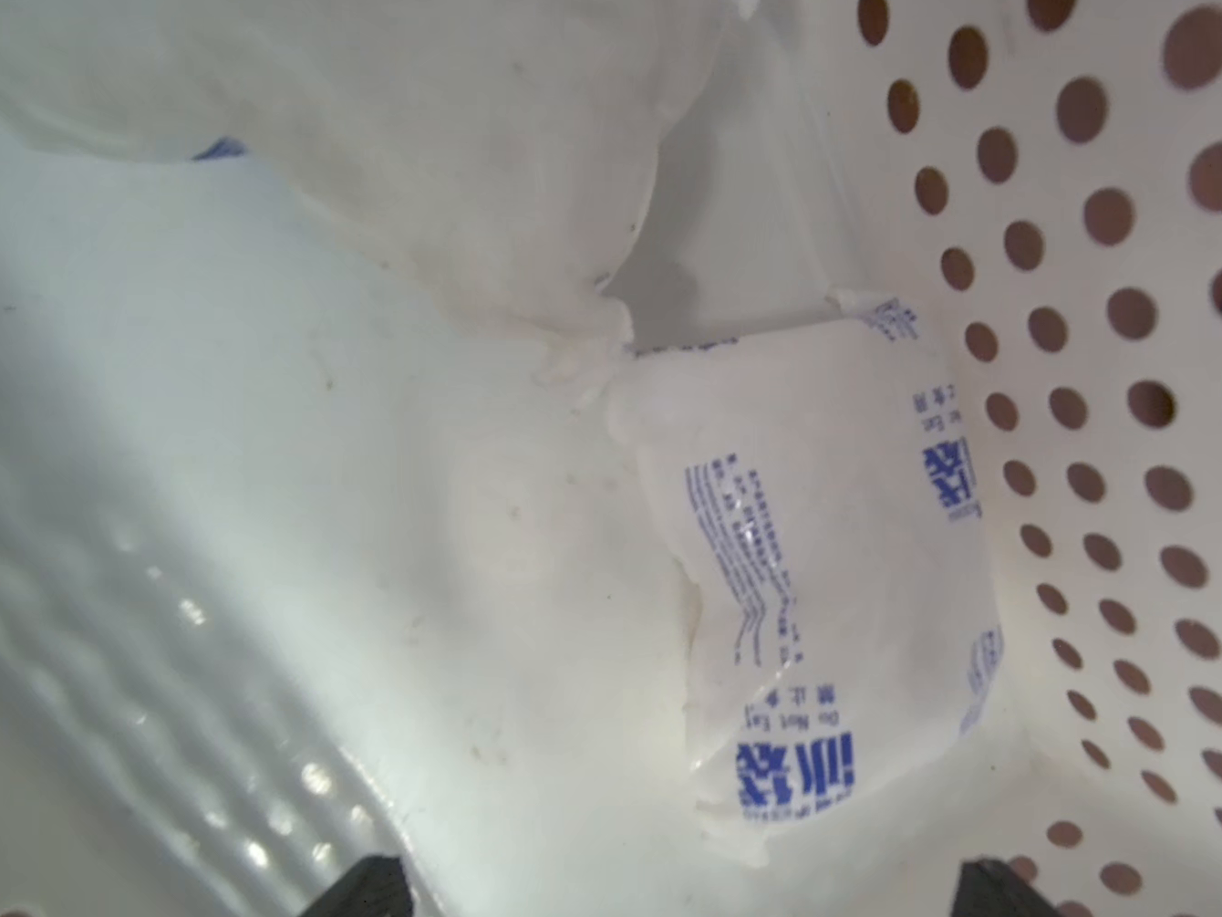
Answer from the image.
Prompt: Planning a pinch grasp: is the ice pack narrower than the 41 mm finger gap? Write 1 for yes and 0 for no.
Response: 0

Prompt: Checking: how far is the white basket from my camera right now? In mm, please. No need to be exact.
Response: 112 mm

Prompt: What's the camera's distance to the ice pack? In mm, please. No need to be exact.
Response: 116 mm

